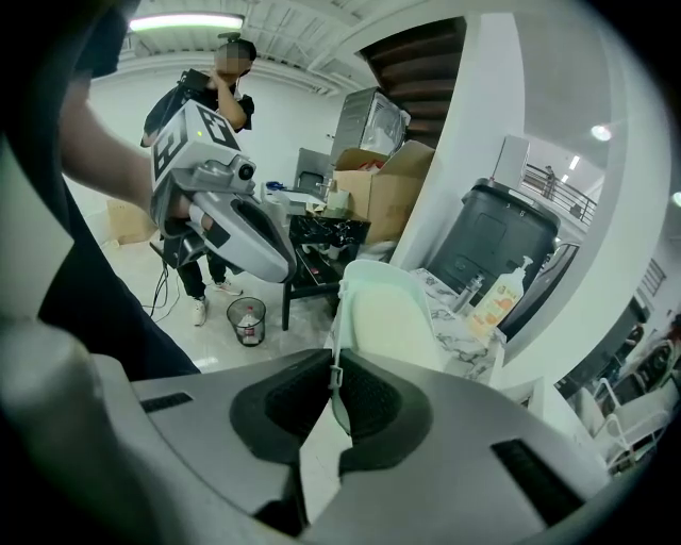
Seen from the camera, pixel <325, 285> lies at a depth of 43.9 in.
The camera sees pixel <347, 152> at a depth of 41.2 in.
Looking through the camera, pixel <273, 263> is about 5.0 in away.
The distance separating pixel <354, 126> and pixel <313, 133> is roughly 71.8 in.
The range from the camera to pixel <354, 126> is 50.0 in.
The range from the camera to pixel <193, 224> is 4.5 in.
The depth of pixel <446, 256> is 34.3 in.
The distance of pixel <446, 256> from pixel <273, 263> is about 40.3 in.
